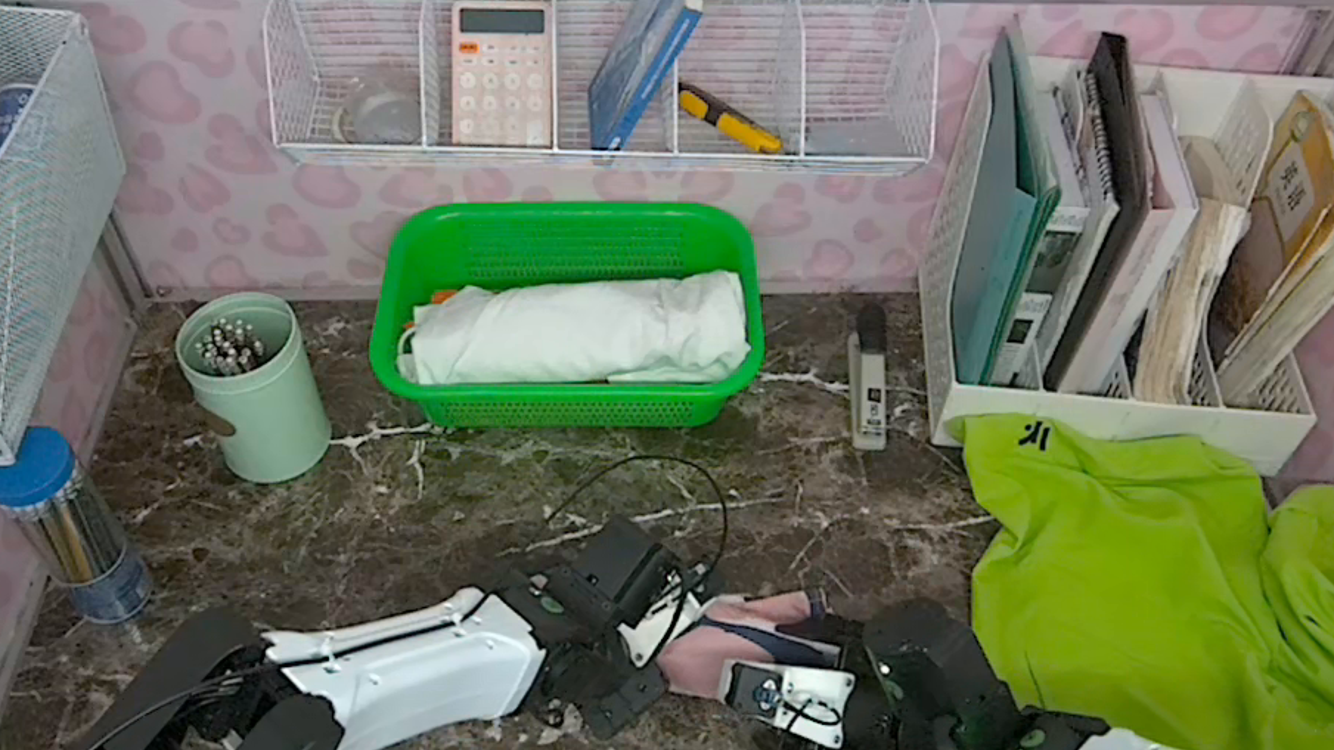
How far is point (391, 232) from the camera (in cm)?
118.3
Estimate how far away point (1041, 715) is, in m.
0.699
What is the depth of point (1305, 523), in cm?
98.2
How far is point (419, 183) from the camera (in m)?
1.168
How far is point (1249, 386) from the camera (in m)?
1.083
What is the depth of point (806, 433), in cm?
110.8
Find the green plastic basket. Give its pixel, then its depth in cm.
(487, 316), 104.3 cm
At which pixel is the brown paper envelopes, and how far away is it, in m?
(1322, 220), 0.929 m
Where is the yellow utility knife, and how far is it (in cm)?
(734, 124), 99.3 cm
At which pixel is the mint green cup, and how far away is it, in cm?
(245, 355), 94.4 cm
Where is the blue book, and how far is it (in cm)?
(661, 30), 88.2 cm
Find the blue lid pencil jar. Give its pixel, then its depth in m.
(45, 484), 0.834 m
